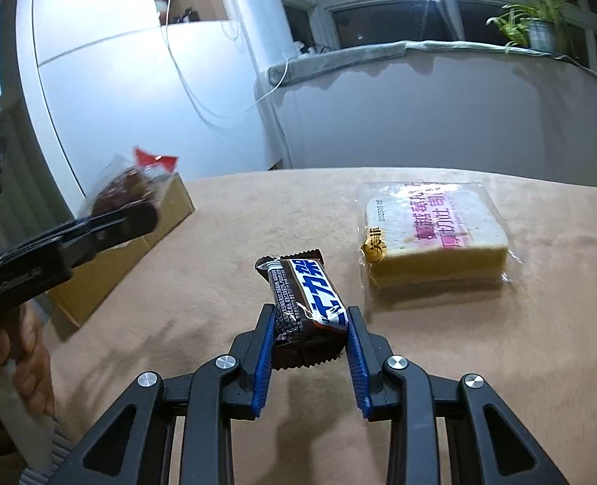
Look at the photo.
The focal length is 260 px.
Does pixel (154, 195) or pixel (184, 294) sit farther from the camera?
pixel (184, 294)
which is deeper the bread pack at (433, 238) or the chocolate bar at (306, 301)
the bread pack
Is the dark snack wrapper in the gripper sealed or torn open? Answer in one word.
Sealed
distance the chocolate bar at (306, 301) and the bread pack at (433, 238)
about 9.6 cm
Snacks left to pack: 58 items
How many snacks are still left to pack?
There are 58 items left to pack.
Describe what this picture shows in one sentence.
A black gripper with blue pads holds a small wrapped snack bar above a brown-covered table, with a packaged slice of bread or cake and a cardboard box nearby.
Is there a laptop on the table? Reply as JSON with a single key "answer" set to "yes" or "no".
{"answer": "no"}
